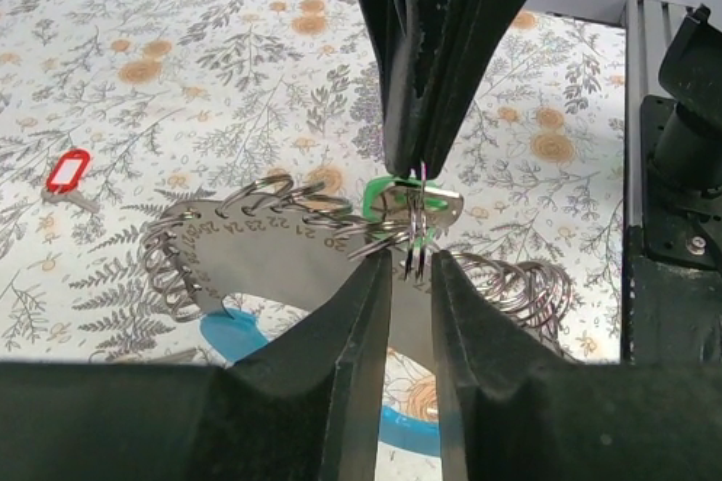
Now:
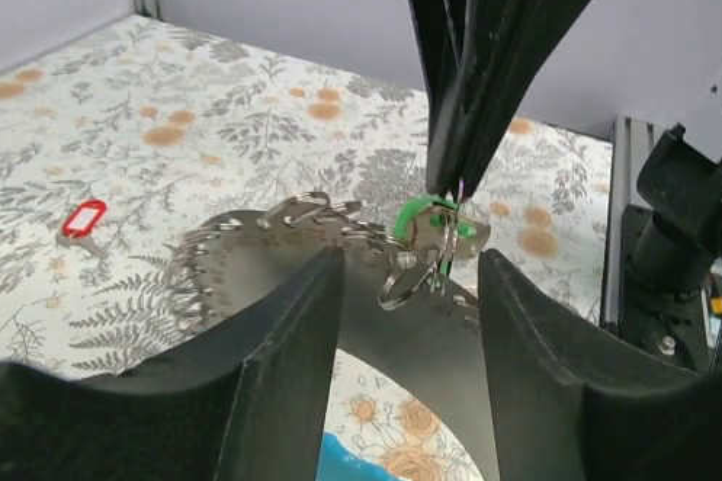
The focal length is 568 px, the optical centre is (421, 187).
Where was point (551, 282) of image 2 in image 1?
[569, 189]
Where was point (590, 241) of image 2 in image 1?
[608, 140]
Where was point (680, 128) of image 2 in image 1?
[704, 10]
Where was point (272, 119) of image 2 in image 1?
[254, 40]
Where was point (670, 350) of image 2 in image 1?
[700, 251]
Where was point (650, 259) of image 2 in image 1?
[674, 155]
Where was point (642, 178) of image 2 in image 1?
[664, 70]
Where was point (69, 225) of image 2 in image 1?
[53, 180]
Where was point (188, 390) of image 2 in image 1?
on the gripper
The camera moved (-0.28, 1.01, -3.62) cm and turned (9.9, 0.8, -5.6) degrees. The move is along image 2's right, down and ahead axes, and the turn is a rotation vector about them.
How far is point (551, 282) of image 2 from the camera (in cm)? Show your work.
Same point in image 1: (569, 189)
Lens distortion: small
Corrected for the turn = (569, 189) rotated by (-9.9, -0.8, 5.6) degrees = (557, 302)
Parallax in y = 302 − 282 = 20 px
Pixels from centre = 302 − 187 = 115 px
Depth = (focal length × move down − pixels from centre × move ahead) / parallax = (568 × 1.01 − 115 × (-3.62)) / 20 = (573.68 − (-416.3)) / 20 = 989.98 / 20 = 49.5 cm
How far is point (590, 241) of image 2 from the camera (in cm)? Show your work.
Same point in image 1: (608, 140)
Lens distortion: small
Corrected for the turn = (608, 140) rotated by (-9.9, -0.8, 5.6) degrees = (599, 256)
Parallax in y = 256 − 241 = 15 px
Pixels from centre = 256 − 187 = 69 px
Depth = (focal length × move down − pixels from centre × move ahead) / parallax = (568 × 1.01 − 69 × (-3.62)) / 15 = (573.68 − (-249.78)) / 15 = 823.46 / 15 = 54.9 cm
